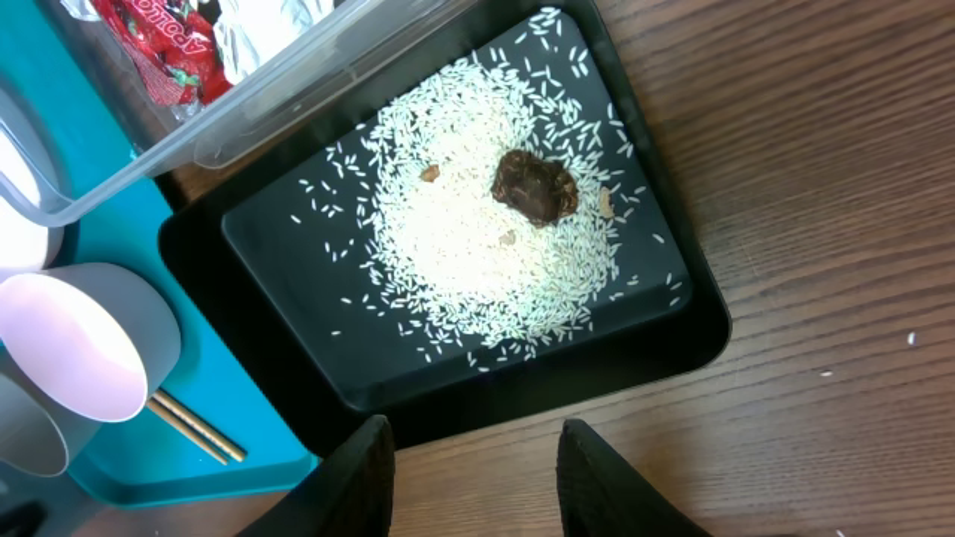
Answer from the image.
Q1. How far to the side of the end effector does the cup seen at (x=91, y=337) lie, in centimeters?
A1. left: 27.5 centimeters

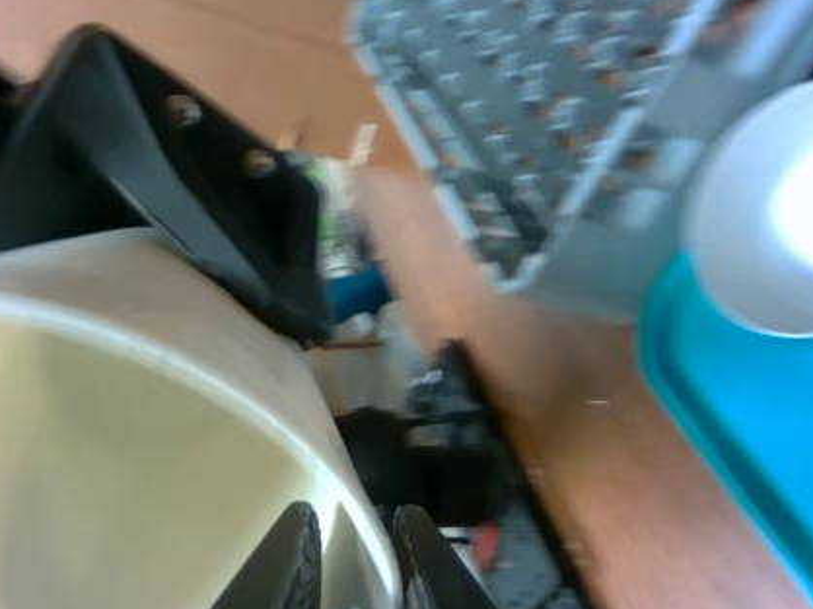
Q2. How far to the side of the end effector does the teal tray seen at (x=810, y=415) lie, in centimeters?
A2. right: 22.9 centimeters

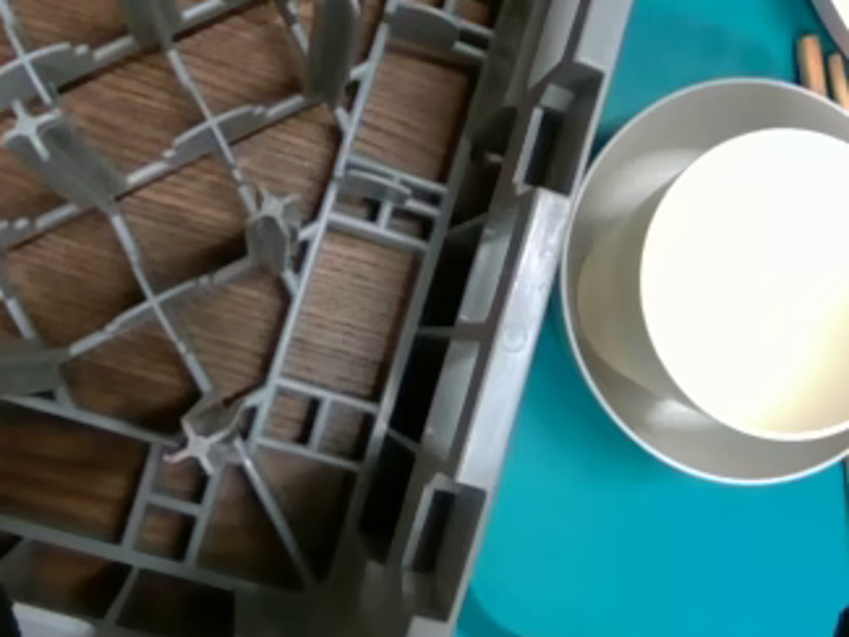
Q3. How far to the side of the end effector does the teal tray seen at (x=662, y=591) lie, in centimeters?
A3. right: 8.1 centimeters

